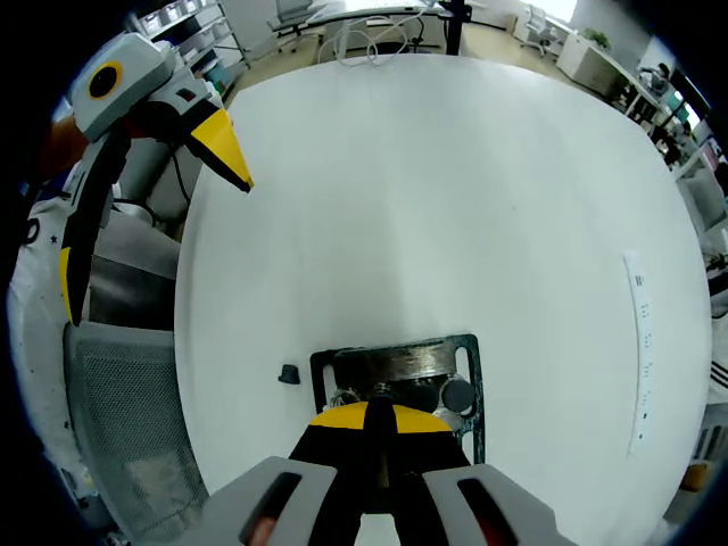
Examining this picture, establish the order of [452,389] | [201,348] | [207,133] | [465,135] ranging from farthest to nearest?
[465,135] → [201,348] → [452,389] → [207,133]

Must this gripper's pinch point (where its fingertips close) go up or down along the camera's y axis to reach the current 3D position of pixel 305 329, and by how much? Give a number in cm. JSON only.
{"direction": "up", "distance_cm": 2.8}

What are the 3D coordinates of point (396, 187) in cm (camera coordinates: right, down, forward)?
(2.0, -10.1, 22.3)

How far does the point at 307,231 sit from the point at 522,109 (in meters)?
0.374

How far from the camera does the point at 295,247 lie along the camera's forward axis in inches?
8.55

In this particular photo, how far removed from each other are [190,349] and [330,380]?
0.169 m

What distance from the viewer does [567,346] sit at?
0.179 metres

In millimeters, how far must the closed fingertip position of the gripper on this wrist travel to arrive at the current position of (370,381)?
21

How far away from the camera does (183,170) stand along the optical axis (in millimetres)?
706

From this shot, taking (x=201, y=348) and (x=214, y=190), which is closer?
(x=201, y=348)

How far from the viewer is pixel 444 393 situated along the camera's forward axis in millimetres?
124

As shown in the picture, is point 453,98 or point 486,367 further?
point 453,98

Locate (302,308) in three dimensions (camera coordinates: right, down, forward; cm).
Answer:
(-6.5, 1.7, 20.4)

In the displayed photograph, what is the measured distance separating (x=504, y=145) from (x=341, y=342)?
0.968 ft

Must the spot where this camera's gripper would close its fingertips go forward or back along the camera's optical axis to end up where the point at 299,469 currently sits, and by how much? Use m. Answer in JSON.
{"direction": "back", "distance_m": 0.075}

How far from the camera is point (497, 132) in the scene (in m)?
0.236

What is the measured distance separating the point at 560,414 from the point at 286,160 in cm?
40.9

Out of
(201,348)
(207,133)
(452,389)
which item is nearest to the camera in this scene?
(207,133)

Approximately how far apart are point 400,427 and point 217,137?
149 mm

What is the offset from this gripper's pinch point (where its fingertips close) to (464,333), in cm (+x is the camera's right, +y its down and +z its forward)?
(7.0, -2.5, 6.5)

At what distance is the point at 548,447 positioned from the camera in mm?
158

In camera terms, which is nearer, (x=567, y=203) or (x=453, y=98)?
(x=567, y=203)

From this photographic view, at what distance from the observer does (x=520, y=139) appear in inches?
9.15

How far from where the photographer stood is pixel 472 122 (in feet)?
0.790

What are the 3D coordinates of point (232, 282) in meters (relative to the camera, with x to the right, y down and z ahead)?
(-0.146, -0.007, 0.215)

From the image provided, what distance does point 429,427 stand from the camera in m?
0.082

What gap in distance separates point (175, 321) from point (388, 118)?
1.176 ft
